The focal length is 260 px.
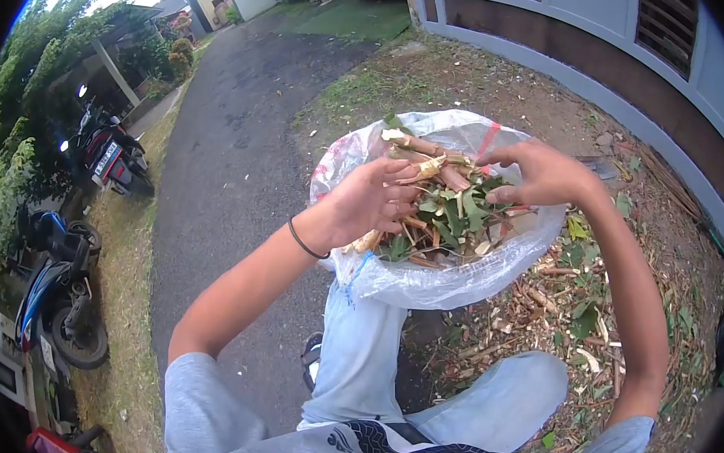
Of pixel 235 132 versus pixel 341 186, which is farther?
pixel 235 132

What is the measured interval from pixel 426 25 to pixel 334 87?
3.460 feet

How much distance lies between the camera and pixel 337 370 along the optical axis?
422 millimetres

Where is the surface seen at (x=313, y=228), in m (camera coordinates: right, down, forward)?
(-0.052, 0.002, 0.276)

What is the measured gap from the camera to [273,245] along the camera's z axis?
275 millimetres

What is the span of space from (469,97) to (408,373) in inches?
53.43

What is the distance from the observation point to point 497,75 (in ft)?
4.20

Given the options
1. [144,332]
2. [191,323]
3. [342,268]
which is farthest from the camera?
[144,332]

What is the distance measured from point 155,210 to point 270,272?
191.1 centimetres

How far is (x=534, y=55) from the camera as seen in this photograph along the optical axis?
1.14m

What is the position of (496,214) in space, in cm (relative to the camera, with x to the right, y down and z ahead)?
(21.1, -1.9, 37.5)

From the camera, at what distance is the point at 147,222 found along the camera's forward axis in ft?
4.86

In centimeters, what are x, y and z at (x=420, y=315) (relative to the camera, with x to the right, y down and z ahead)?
(18.2, 27.7, 77.8)

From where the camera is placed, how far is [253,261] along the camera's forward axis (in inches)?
10.78

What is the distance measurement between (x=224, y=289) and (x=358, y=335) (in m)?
0.24

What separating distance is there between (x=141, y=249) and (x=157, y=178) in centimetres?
75.7

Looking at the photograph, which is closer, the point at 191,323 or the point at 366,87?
the point at 191,323

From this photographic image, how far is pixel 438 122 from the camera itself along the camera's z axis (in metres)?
0.38

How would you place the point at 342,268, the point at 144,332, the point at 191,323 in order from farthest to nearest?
the point at 144,332
the point at 342,268
the point at 191,323

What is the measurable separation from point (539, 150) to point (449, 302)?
0.682 ft

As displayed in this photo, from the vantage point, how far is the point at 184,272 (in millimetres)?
1088

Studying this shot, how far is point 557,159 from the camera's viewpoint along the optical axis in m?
0.21

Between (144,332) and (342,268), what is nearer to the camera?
(342,268)
